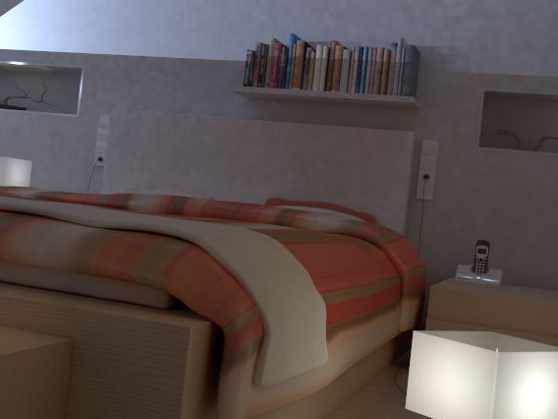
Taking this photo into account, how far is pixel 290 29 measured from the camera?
4537mm

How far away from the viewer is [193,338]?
4.65 ft

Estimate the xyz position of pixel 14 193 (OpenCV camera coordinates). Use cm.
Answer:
(-114, -7, 369)

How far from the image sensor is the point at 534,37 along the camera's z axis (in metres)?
4.19

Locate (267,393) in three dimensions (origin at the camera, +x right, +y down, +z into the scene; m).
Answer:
(-0.02, 0.35, 1.67)

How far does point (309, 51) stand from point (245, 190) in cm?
77

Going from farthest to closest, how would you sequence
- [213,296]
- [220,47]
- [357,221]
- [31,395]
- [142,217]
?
[220,47] > [357,221] > [142,217] > [213,296] > [31,395]

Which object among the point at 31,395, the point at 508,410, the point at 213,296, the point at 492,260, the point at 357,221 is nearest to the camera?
the point at 31,395

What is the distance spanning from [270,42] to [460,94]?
0.96 meters

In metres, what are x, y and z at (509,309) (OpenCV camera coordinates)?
(0.84, 0.36, 3.29)

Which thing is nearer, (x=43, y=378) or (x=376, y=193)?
(x=43, y=378)

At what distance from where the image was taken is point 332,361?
210 centimetres

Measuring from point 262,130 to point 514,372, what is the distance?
9.25 feet

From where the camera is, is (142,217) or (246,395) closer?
(246,395)

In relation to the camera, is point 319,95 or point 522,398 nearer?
point 522,398

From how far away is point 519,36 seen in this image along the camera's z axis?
13.8 feet

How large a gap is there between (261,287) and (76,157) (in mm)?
3463

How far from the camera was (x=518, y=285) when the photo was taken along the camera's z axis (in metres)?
4.19

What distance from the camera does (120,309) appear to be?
1506mm

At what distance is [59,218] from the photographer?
5.68ft

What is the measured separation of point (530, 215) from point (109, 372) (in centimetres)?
311

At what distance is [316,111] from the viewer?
4.48m

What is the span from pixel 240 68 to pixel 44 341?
335cm
